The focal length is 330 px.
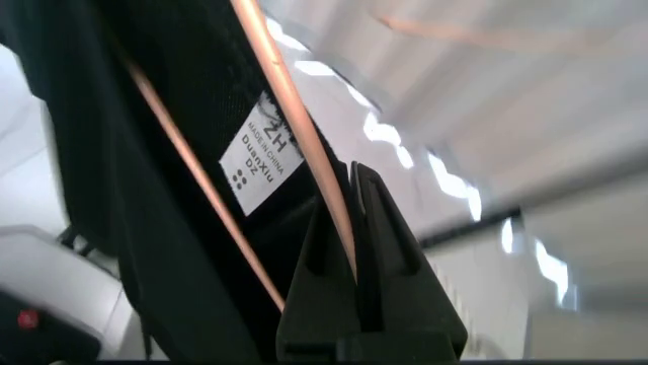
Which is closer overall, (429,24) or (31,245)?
(31,245)

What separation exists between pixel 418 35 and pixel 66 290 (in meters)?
1.165

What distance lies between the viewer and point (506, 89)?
3.428 ft

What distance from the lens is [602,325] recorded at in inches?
45.54

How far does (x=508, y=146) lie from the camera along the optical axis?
1210 millimetres

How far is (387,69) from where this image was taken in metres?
1.261

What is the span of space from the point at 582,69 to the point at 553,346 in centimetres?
100.3

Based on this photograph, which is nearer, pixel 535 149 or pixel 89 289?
pixel 89 289

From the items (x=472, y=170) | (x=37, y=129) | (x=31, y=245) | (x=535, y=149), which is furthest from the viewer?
(x=472, y=170)

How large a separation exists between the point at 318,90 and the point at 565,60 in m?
0.843

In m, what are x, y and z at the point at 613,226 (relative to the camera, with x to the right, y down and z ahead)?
(1.015, 0.153, 1.136)

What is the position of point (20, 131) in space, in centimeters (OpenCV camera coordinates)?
(-83.2, -14.2, 88.7)

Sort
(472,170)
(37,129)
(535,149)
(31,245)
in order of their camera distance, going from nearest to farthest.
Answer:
1. (31,245)
2. (37,129)
3. (535,149)
4. (472,170)

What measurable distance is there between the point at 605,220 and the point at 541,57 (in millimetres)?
664

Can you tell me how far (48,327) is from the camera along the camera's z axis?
579 mm

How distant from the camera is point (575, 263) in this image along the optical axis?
134.6cm

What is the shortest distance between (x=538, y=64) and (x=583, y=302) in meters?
0.961

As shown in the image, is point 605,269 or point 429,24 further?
point 605,269

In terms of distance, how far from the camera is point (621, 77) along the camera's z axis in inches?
33.65

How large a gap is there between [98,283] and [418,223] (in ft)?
3.562

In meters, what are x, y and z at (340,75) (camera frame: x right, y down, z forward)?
(0.077, -0.468, 1.431)

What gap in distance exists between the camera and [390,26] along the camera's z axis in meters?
1.123

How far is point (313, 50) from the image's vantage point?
4.544 ft
